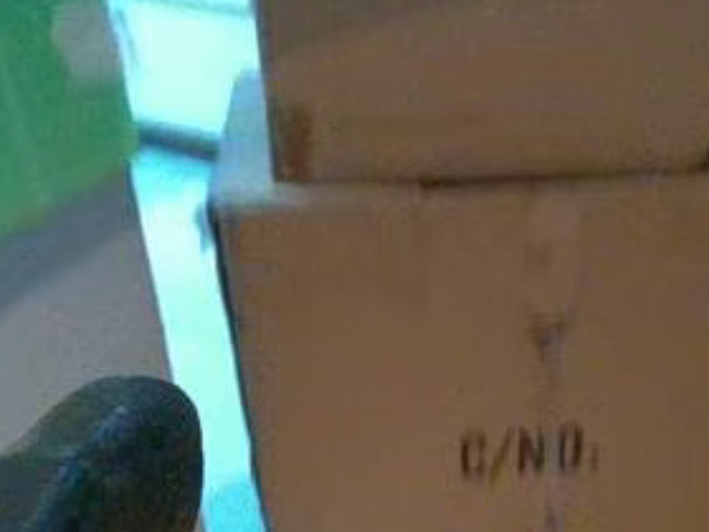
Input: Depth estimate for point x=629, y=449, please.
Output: 84.8 centimetres
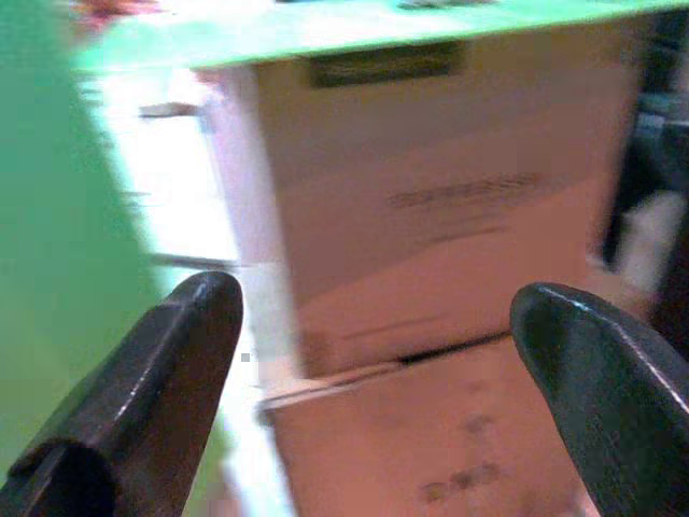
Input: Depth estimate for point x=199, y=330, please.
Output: 7.8 centimetres
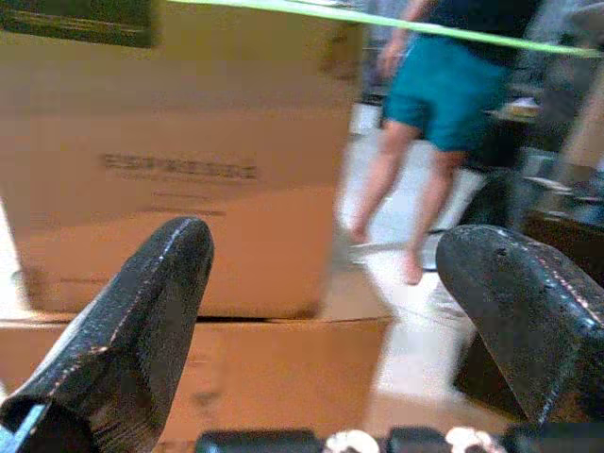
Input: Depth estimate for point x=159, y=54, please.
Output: 31.1 centimetres
